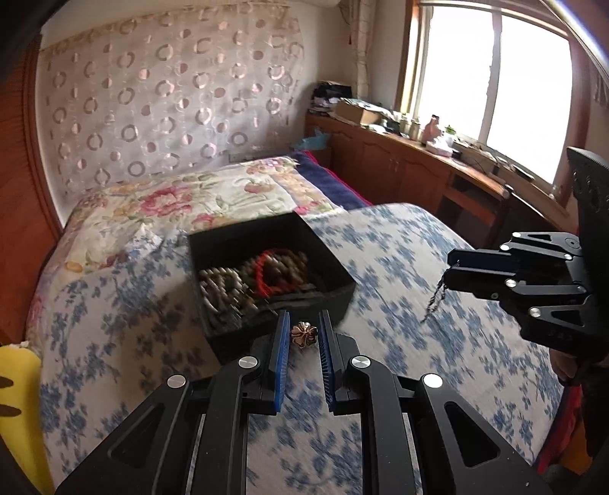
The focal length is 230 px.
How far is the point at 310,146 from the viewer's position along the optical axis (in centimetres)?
171.2

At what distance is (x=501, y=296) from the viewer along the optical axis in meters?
0.108

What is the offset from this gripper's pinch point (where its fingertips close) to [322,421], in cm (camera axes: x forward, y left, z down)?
(2.3, -1.5, 9.4)

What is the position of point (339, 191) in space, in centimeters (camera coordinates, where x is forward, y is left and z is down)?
(110.6, -17.1, -33.0)

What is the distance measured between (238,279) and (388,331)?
0.530ft

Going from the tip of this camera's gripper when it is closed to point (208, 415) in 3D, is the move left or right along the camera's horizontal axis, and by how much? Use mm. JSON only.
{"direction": "left", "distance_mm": 26}

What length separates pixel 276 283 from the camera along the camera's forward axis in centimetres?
22.5

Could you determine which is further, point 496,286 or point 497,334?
point 497,334

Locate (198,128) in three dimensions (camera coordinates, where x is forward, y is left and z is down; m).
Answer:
(1.574, 0.877, -1.080)

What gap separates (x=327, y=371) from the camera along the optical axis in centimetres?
7.8

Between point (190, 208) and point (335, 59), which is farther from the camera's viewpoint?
point (335, 59)

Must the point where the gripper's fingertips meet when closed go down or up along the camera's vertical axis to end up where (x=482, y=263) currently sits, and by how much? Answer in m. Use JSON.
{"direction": "up", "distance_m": 0.032}

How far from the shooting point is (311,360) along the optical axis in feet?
0.641

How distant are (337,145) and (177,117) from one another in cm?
133.6

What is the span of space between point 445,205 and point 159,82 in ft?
7.238

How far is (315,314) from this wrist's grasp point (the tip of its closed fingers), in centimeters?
5.7

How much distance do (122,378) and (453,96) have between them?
215.7 cm

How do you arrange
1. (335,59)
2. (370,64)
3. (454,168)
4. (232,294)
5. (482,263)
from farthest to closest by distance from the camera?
(335,59), (370,64), (454,168), (232,294), (482,263)

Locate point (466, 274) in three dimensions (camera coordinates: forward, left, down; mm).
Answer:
(128, -107, 10)

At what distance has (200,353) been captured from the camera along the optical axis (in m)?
0.187

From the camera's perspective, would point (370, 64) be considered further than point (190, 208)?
Yes

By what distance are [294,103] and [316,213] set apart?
1.556 m

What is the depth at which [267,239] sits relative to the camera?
0.267 m

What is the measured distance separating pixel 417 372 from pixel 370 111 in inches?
70.30

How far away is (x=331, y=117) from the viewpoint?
175.5 centimetres

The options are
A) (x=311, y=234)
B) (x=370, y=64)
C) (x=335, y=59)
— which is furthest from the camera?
(x=335, y=59)

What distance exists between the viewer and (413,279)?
28.3 cm
